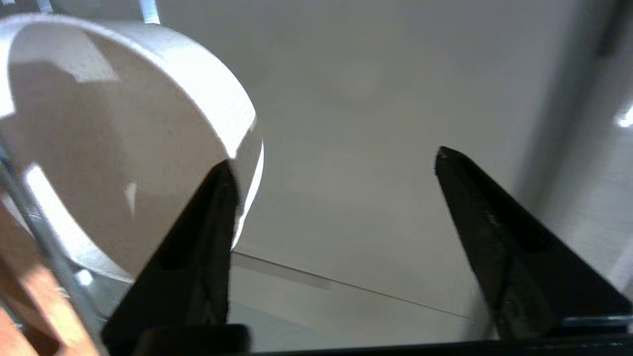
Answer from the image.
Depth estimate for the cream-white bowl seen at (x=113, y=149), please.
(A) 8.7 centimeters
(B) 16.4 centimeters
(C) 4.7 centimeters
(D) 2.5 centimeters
B
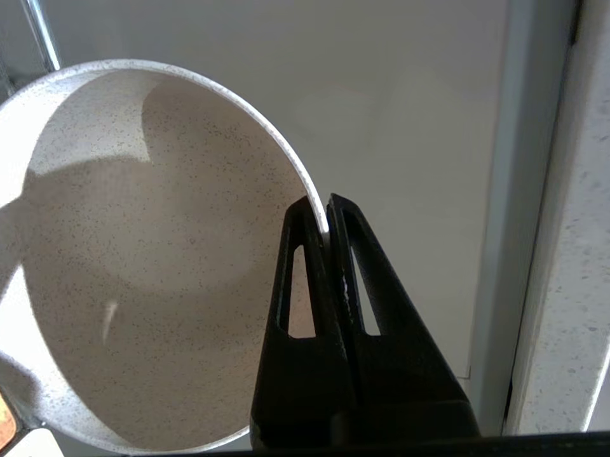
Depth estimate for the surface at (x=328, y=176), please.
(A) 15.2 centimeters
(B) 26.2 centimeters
B
